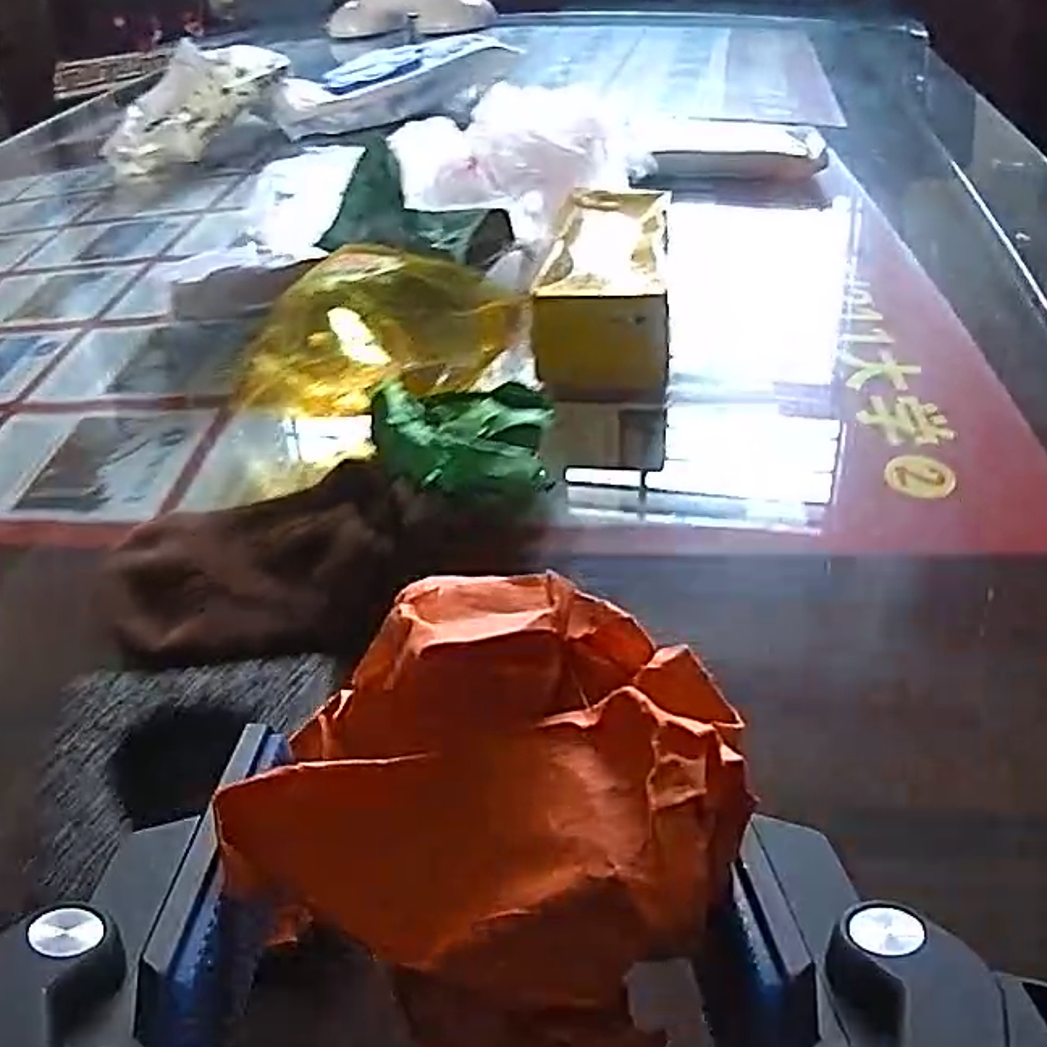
I need to know which is nearer the camera, the brown cloth at pixel <311, 567> or the yellow box at pixel <598, 298>.

brown cloth

90 mm: is the yellow box at pixel <598, 298> wider than that? Answer yes or no.

No.

Please estimate how far the brown cloth at pixel <311, 567> lies from the yellow box at pixel <598, 298>. In mm, please. No need to be exact.

144

